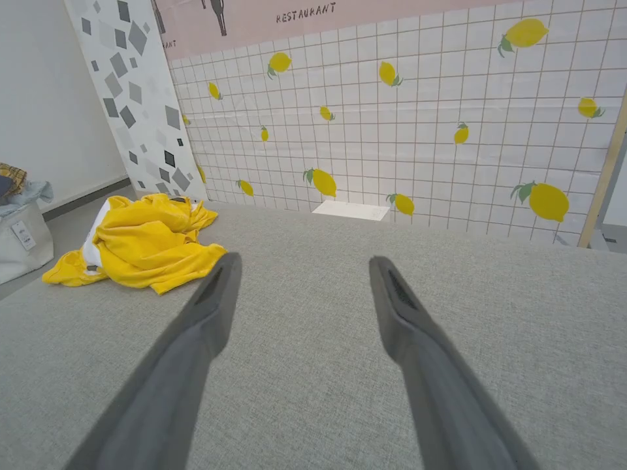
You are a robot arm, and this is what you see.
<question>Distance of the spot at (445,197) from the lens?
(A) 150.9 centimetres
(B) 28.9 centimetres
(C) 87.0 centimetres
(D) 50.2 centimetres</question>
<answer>(C)</answer>
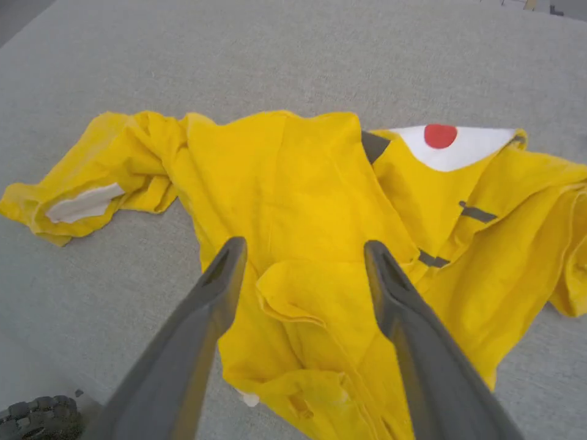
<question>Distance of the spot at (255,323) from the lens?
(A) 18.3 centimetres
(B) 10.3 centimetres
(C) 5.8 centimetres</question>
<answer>(A)</answer>
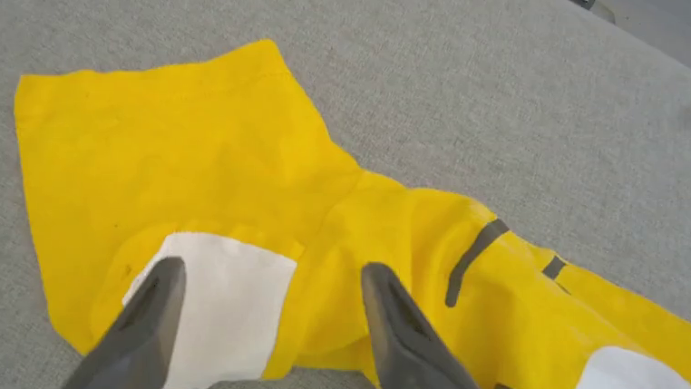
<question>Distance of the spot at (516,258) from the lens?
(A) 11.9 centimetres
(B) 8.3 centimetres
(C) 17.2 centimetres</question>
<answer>(C)</answer>
